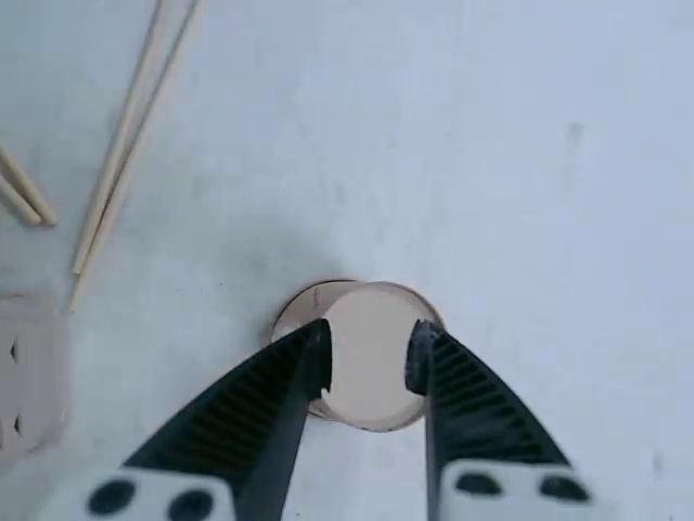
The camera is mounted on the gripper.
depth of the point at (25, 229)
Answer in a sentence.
The range from the camera to the point at (25, 229) is 23.8 centimetres.
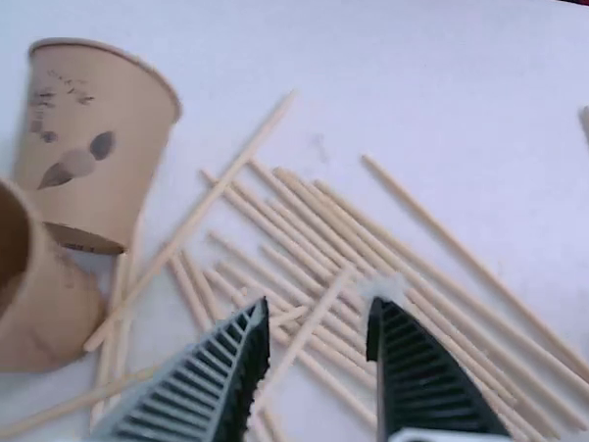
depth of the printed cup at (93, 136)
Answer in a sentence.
The range from the camera to the printed cup at (93, 136) is 16.2 centimetres.
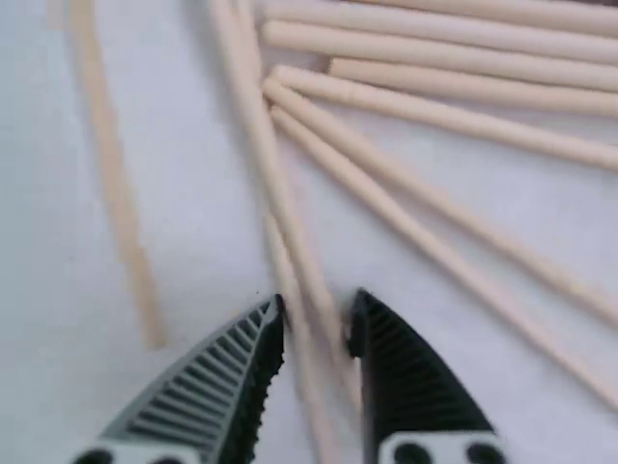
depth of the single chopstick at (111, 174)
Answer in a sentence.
The range from the camera to the single chopstick at (111, 174) is 12.8 centimetres.
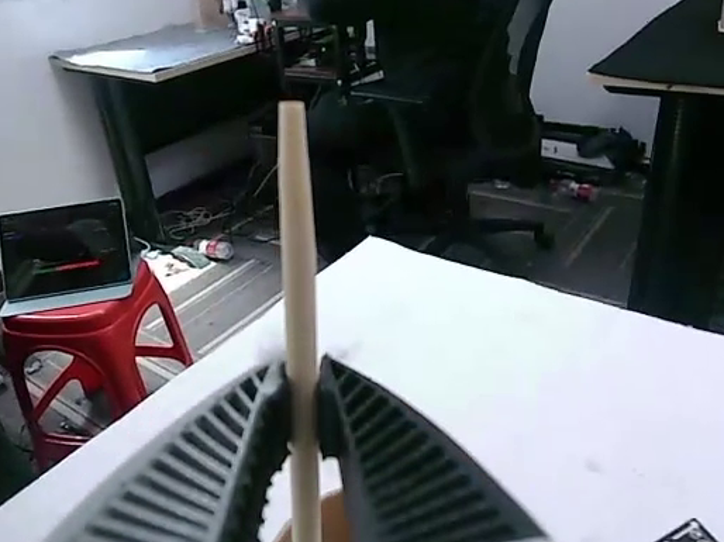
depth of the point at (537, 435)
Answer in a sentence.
The range from the camera to the point at (537, 435) is 47.6 centimetres.
